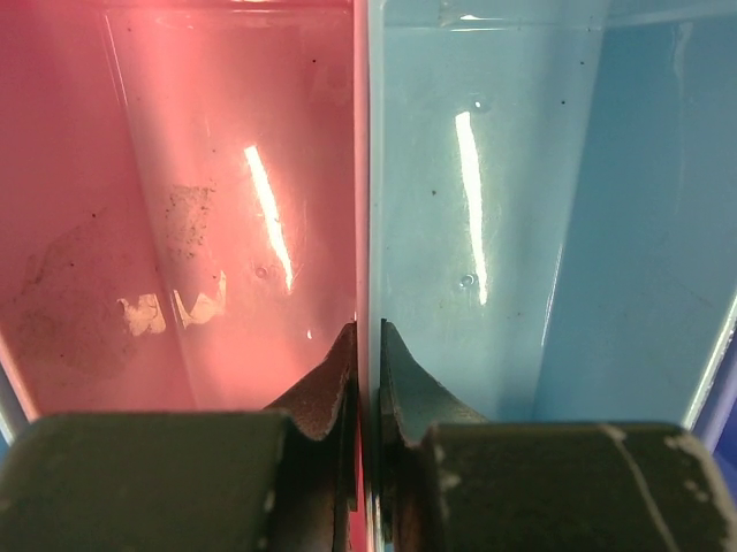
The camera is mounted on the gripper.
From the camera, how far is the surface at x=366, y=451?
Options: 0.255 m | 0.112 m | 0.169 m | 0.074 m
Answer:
0.112 m
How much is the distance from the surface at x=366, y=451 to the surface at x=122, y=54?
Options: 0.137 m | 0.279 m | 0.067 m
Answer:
0.137 m
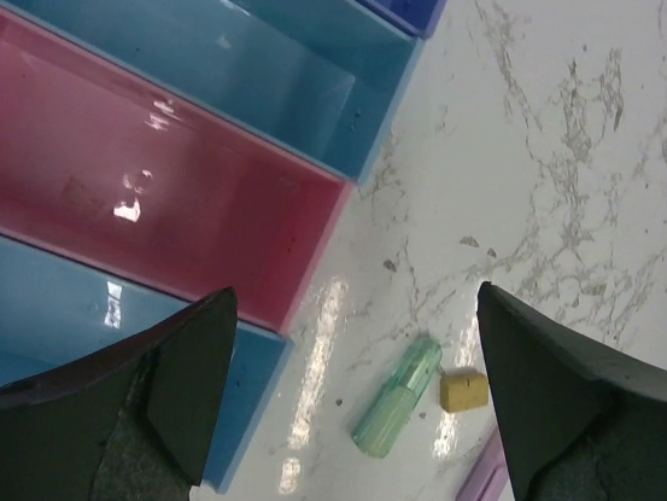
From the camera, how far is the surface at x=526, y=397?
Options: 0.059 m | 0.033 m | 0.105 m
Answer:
0.105 m
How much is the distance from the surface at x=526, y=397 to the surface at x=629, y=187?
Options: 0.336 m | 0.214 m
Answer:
0.336 m
